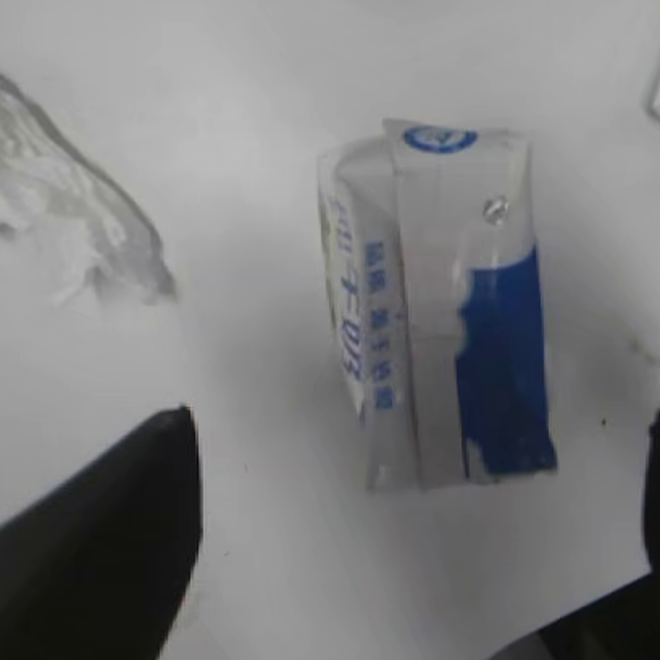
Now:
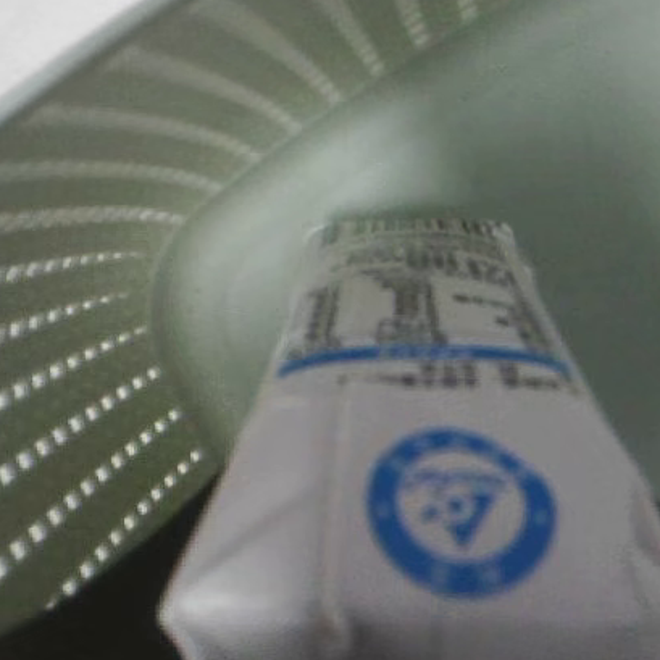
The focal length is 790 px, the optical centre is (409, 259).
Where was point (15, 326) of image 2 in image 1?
out of view
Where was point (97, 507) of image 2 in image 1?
out of view
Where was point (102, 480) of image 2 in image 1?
out of view
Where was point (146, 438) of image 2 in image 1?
out of view
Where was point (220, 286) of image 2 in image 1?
out of view
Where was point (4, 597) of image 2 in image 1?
out of view
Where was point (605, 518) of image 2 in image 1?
on the gripper
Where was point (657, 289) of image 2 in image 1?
out of view
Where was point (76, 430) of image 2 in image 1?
out of view
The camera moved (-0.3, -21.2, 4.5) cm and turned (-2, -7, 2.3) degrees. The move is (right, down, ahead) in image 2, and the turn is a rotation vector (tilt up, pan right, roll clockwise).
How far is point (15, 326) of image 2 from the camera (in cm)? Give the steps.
Match in image 1: out of view, so can't triangulate
Depth ≈ 13.2 cm
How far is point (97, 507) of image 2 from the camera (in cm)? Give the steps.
Match in image 1: out of view, so can't triangulate
Depth ≈ 14.1 cm
